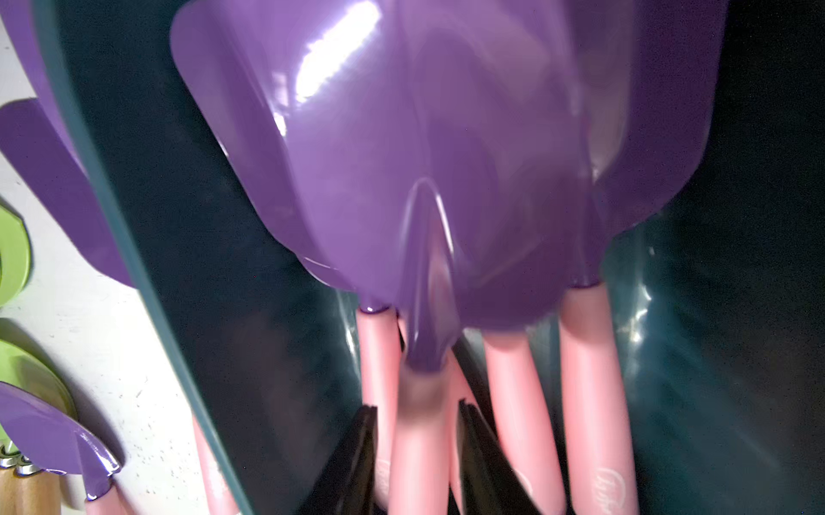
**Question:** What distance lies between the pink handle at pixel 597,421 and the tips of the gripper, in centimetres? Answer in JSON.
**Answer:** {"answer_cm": 6.3}

